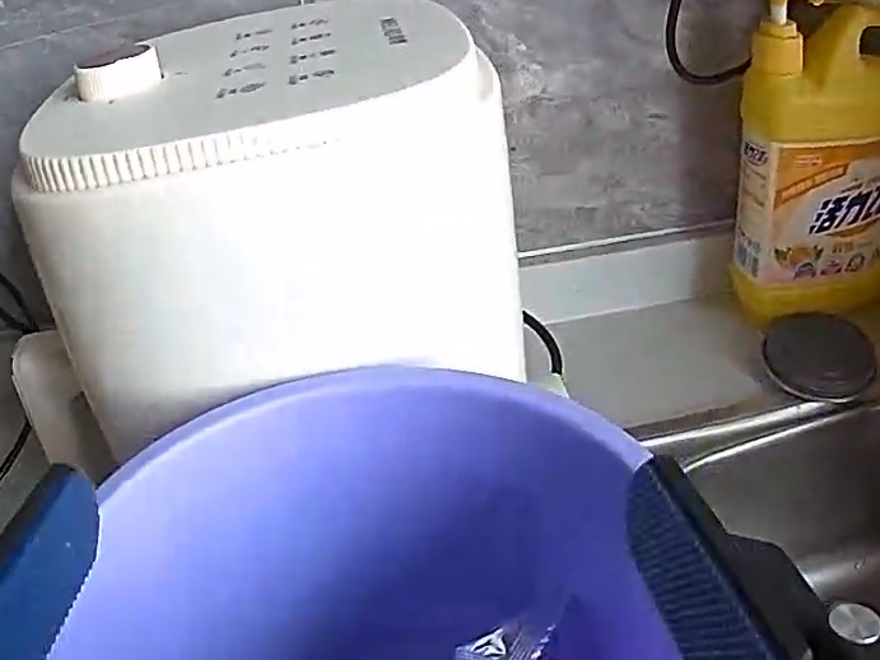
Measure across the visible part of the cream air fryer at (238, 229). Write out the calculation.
Physical span ≈ 18.1 cm
Edge pixels: (40, 274), (507, 169)
Apparent span = √((507 − 40)² + (274 − 169)²) = 479 px
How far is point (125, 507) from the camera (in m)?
0.240
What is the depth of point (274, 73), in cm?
30.2
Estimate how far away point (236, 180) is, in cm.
25.1
